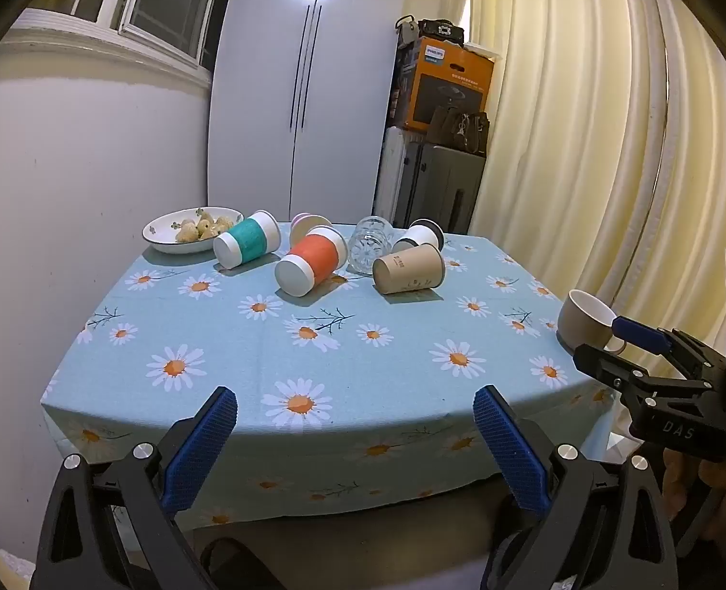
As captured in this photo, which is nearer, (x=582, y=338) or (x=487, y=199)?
(x=582, y=338)

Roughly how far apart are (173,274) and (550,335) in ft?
1.917

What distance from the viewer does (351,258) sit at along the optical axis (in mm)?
460

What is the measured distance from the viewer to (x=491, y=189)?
4.108 feet

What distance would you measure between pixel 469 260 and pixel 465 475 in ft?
1.351

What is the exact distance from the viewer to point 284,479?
0.254 meters

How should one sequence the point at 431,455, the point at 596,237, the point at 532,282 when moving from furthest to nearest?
the point at 596,237, the point at 532,282, the point at 431,455

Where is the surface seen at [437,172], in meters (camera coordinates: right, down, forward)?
(0.339, -0.557, 1.232)

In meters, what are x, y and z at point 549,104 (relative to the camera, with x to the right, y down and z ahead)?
(0.773, -0.797, 0.855)

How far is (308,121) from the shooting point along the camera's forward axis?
1.417m

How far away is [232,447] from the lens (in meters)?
0.208

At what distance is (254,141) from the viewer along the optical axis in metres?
1.408

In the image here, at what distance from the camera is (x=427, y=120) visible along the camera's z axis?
4.239 feet

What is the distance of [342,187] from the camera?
5.485 feet

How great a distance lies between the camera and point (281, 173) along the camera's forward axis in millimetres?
1548

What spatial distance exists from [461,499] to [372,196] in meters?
1.614

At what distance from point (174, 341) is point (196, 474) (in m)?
0.258

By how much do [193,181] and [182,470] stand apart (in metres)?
1.630

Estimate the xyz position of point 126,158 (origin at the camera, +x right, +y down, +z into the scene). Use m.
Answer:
(-0.722, -0.434, 0.624)

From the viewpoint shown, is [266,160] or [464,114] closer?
[464,114]

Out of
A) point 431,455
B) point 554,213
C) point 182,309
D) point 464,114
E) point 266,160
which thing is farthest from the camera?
point 266,160

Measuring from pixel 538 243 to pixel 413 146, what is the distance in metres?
0.744

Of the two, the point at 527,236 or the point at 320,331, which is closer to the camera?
the point at 320,331
